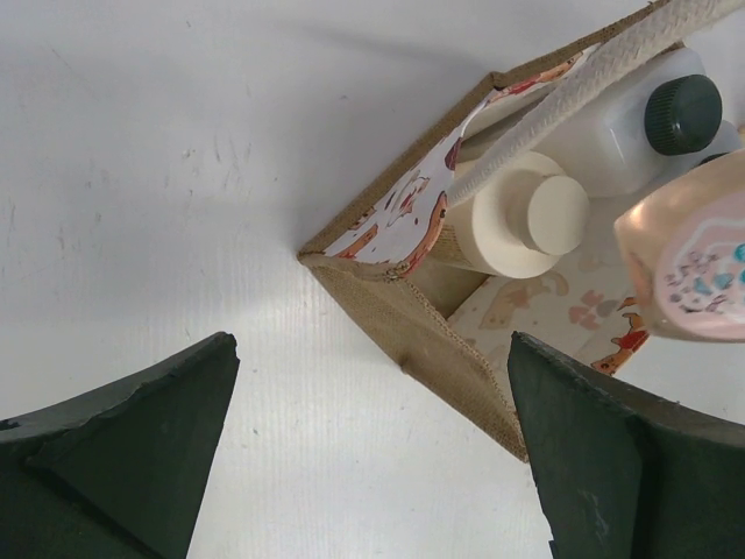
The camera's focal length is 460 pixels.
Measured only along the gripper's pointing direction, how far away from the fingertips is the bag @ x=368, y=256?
About 3.4 in.
